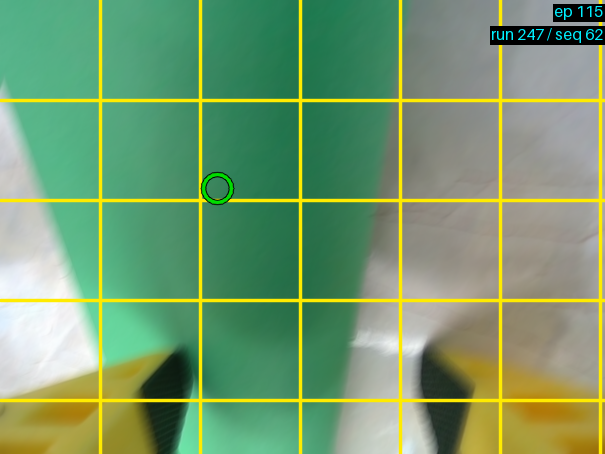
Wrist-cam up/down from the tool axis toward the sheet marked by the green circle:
up
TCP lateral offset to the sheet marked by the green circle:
1.8cm to the left
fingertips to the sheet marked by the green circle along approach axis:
0.6cm
